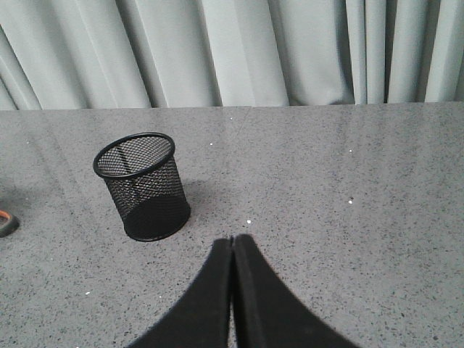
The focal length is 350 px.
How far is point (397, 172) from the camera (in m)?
0.44
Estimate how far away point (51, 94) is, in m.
0.77
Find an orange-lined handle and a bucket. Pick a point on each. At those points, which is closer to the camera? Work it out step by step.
Orange-lined handle: at (6, 222), depth ≈ 46.7 cm
Bucket: at (143, 185), depth ≈ 36.2 cm
Depths: 36.2 < 46.7
Closer: bucket
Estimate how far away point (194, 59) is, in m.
0.66
